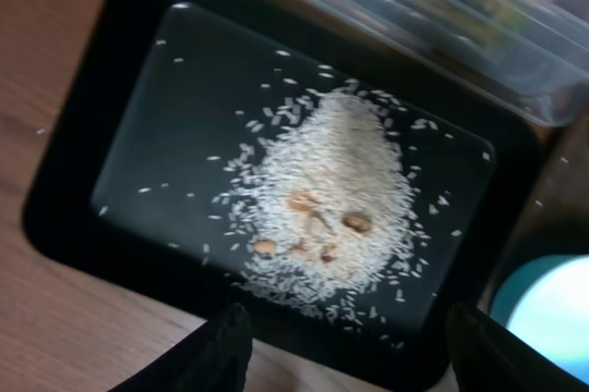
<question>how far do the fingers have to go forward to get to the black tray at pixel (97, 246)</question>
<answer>about 12.4 cm</answer>
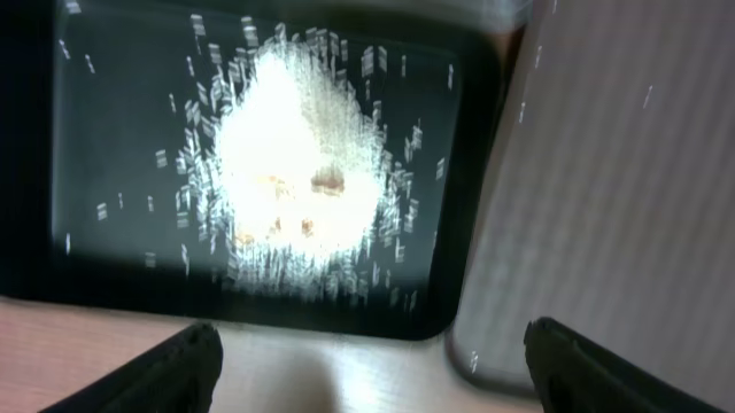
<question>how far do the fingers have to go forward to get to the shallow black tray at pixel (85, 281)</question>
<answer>about 11.5 cm</answer>
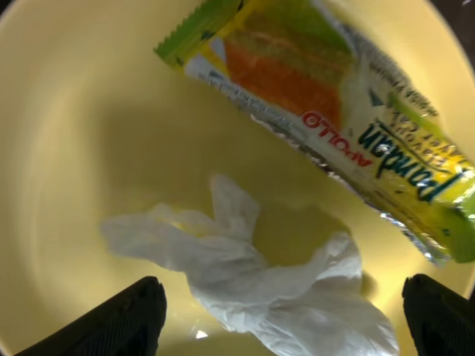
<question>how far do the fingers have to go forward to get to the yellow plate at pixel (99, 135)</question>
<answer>about 4.0 cm</answer>
